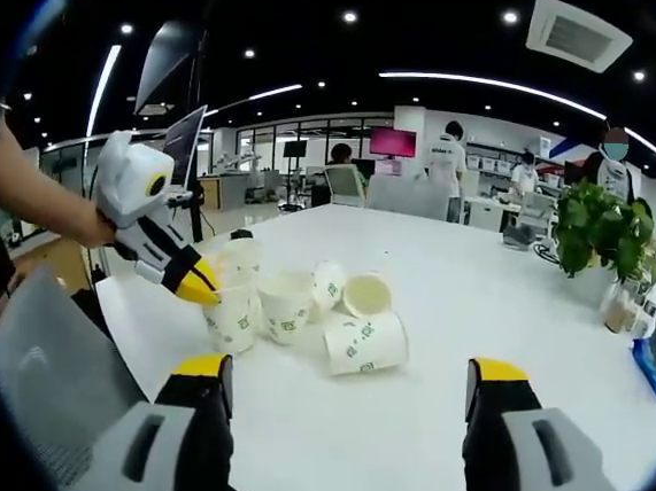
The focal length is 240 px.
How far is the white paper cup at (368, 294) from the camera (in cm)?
35.0
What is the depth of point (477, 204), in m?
2.489
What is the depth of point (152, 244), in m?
0.186
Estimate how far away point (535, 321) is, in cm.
33.6
